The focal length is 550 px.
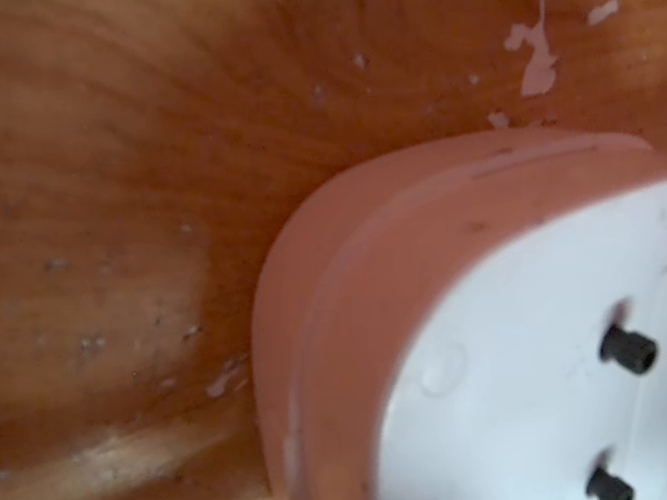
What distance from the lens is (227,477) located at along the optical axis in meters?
0.10

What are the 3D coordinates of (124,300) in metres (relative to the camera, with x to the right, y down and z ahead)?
(-0.029, 0.007, 0.082)

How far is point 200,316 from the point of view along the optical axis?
0.09 meters

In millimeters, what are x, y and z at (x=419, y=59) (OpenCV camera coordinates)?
(15, -30, 95)

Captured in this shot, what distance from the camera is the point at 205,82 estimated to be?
0.08m

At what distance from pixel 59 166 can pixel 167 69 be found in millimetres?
18

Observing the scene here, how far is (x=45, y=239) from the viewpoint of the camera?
0.08 metres

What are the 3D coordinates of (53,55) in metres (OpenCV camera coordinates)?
(-0.032, -0.021, 0.071)

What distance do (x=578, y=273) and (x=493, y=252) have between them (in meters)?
0.02

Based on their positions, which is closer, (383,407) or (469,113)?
(383,407)

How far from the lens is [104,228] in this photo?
79mm

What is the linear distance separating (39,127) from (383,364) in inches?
1.95

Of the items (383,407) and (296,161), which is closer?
(383,407)

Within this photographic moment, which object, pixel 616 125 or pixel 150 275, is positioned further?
pixel 616 125

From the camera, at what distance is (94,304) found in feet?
0.27

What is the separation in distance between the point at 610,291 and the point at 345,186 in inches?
1.83

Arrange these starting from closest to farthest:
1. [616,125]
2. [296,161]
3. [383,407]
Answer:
1. [383,407]
2. [296,161]
3. [616,125]

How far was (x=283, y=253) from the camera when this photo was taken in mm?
89

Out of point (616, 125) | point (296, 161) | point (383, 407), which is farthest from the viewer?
point (616, 125)

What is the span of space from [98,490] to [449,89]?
0.09 meters

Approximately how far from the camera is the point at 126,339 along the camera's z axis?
8.4cm

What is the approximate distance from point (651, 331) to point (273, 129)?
76 millimetres

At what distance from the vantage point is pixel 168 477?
0.09 m
